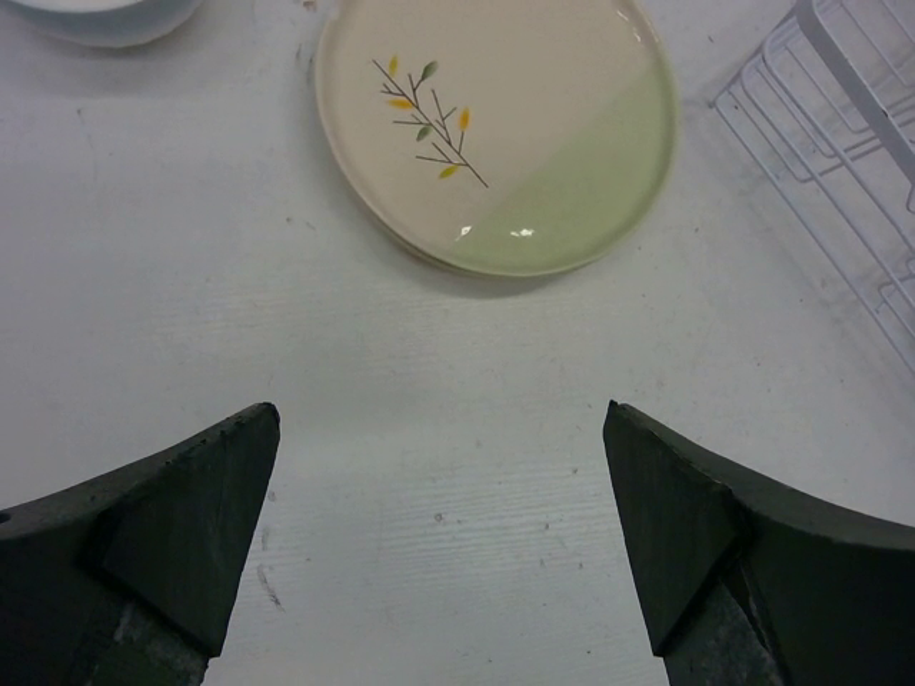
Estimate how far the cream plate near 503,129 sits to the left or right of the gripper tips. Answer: Right 0.031 meters.
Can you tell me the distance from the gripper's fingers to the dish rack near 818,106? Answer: 0.410 meters.
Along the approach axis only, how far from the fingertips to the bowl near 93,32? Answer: 0.205 meters.
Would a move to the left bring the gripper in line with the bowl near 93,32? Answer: Yes.
